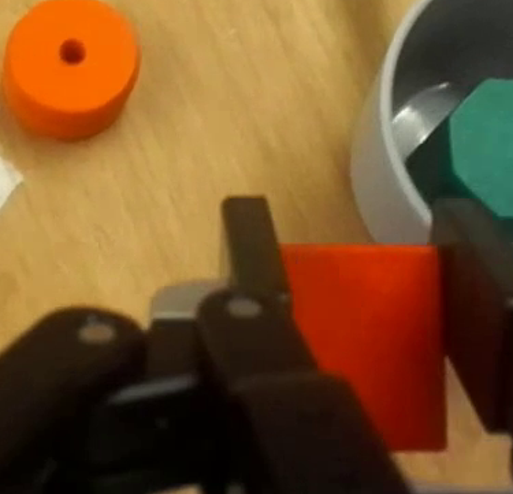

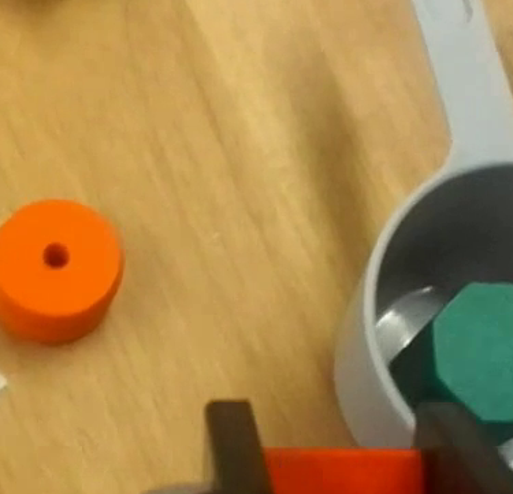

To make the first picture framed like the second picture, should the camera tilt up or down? Up
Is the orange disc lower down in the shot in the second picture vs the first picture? Yes
